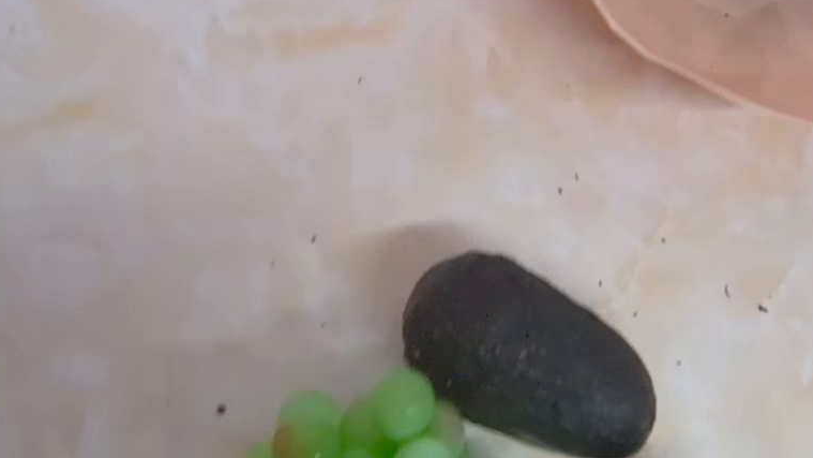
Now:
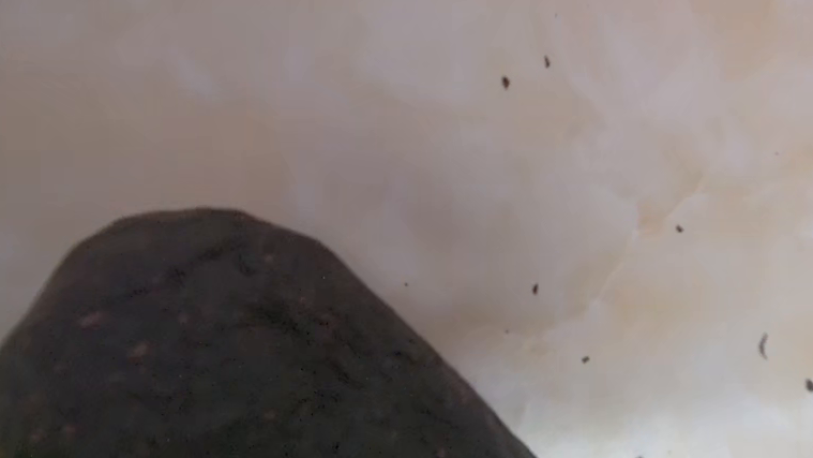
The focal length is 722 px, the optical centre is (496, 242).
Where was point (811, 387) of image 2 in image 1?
[761, 309]
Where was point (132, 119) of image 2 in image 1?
[406, 242]
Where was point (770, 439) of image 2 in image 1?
[748, 341]
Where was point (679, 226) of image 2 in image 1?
[663, 239]
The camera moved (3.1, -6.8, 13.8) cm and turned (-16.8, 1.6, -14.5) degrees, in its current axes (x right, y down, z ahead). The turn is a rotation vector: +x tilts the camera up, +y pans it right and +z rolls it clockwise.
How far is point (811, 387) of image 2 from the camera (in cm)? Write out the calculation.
Same point in image 1: (761, 309)
Lens distortion: small, but non-square pixels can throw off triangulation
Estimated depth ≈ 16.9 cm
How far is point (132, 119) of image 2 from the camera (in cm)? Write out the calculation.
Same point in image 1: (406, 242)
Lens distortion: small
With the camera's turn undone = (406, 242) rotated by (16.8, -1.6, 14.5) degrees = (411, -1)
Disparity in x = 411 - 132 = 279 px
Pixels from centre = 411 - 496 = -85 px
Depth = (focal length × move right - pixels from centre × move ahead) / disparity = (722 × 3.1 - (-85) × 13.8) / 279 = (2238.2 - (-1173)) / 279 = 3411.2 / 279 = 12.2 cm
